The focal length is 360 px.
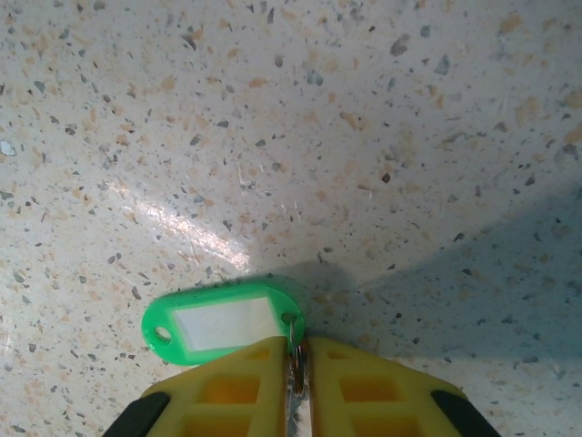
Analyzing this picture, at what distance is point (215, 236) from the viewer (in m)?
0.092

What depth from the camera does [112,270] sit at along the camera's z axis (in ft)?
0.330

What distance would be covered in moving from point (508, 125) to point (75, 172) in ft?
0.345

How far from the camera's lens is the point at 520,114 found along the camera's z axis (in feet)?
0.240

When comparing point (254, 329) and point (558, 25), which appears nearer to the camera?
point (558, 25)

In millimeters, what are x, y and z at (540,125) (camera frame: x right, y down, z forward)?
(52, -20, 73)

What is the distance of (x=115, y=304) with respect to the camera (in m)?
0.104

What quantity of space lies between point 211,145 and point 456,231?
61mm

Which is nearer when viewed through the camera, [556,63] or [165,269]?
[556,63]

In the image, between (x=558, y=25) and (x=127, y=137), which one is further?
(x=127, y=137)

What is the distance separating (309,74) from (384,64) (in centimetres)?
1.6

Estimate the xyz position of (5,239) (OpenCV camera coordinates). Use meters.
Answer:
(-0.085, 0.005, 0.104)

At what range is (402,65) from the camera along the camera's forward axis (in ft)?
0.244

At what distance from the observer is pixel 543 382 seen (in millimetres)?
89

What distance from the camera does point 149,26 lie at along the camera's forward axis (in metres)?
0.080

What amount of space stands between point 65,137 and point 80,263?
0.035 meters

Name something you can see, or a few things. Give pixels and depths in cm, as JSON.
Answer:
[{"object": "green key tag", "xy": [223, 324], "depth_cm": 9.6}]

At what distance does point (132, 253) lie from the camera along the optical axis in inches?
3.85
